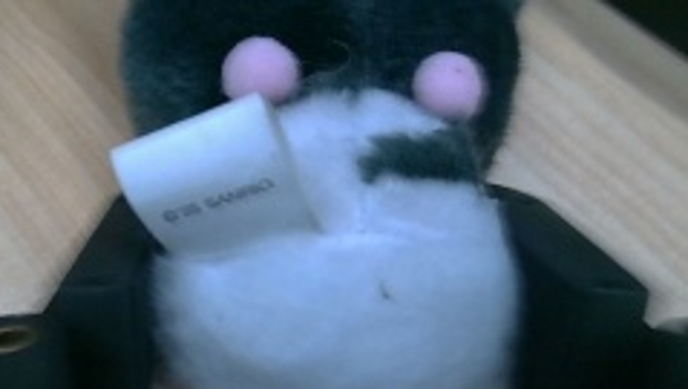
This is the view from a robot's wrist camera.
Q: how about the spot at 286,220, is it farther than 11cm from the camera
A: nope
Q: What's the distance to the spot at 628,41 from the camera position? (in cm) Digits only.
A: 15
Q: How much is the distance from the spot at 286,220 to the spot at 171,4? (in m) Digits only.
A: 0.04
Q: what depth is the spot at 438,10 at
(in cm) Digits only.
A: 9
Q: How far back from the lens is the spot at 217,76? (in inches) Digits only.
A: 3
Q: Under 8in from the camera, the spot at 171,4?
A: yep
